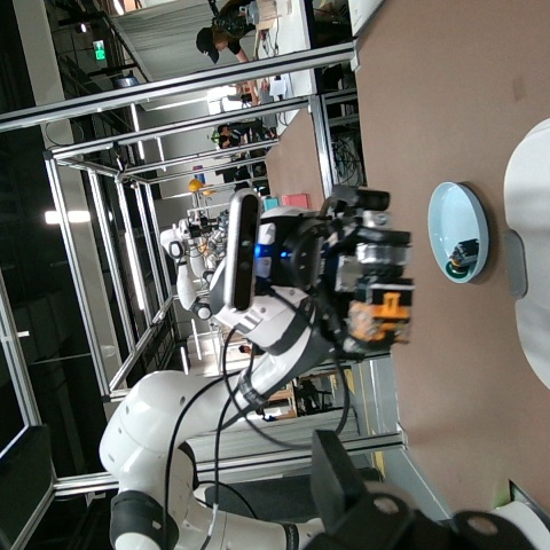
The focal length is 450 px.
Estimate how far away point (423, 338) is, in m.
1.05
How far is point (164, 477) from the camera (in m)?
0.61
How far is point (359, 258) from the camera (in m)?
0.35
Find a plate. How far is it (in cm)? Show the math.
Location: (456, 218)
Edges: (454, 183), (462, 282)
Apparent span = sqrt((462 - 454)^2 + (282 - 183)^2) = 99 px
True span ≈ 17.3 cm
Distance = focal length * true span / apparent span = 450 * 17.3 / 99 = 78.6 cm
